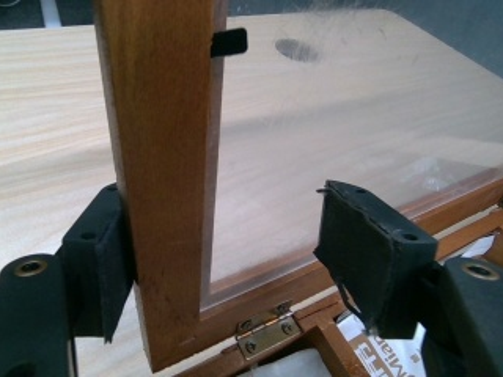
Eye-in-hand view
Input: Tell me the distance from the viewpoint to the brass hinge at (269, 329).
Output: about 12 centimetres
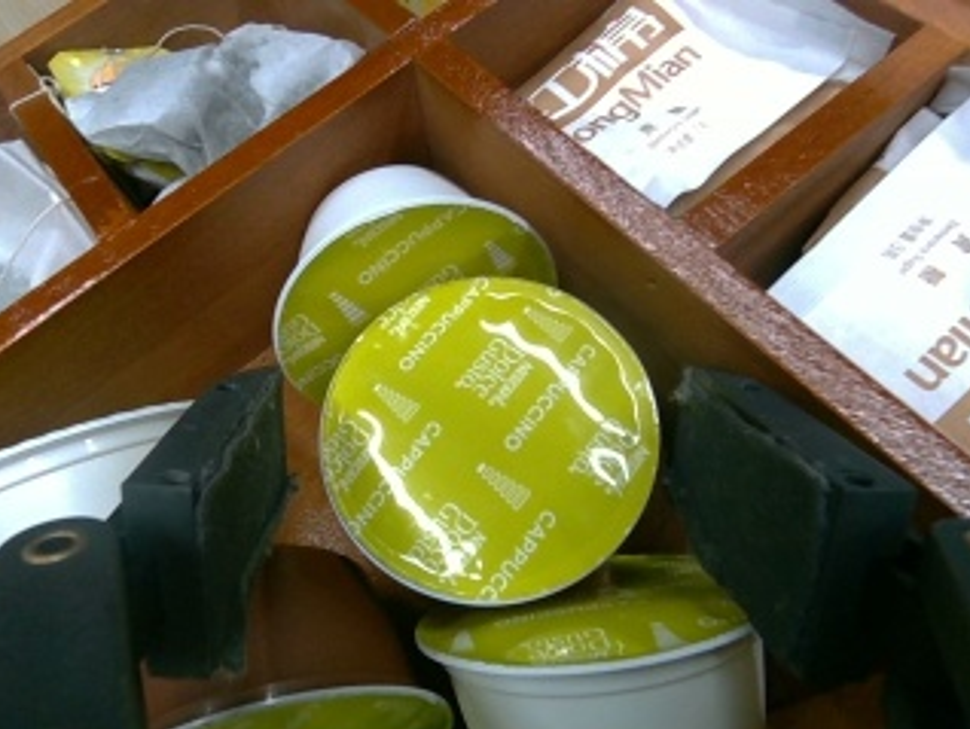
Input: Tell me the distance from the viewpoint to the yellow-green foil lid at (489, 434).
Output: about 10 centimetres
